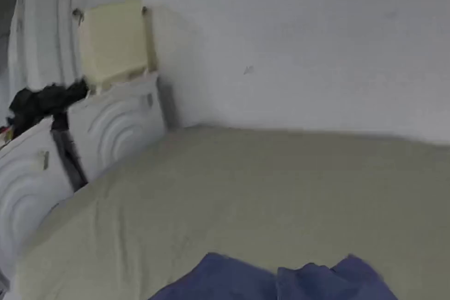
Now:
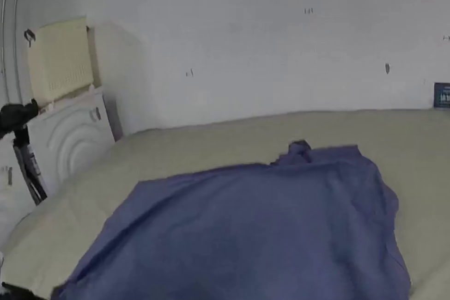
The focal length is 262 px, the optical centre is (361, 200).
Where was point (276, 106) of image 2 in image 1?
[343, 123]
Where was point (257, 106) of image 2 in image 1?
[322, 119]
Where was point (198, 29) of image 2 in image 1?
[260, 23]
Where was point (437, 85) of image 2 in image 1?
out of view
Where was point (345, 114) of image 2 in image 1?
[423, 151]
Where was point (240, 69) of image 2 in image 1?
[305, 74]
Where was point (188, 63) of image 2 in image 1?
[247, 59]
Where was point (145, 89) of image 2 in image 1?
[201, 81]
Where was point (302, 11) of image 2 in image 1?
[384, 13]
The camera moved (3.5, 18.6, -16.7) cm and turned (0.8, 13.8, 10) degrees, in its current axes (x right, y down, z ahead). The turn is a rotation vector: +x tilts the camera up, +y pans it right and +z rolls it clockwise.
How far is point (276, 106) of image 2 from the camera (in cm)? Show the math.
Same point in image 1: (343, 123)
Lens distortion: too large to triangulate
Estimated depth ≈ 115.6 cm
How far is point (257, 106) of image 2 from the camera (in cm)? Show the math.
Same point in image 1: (322, 119)
Lens distortion: too large to triangulate
Estimated depth ≈ 114.9 cm
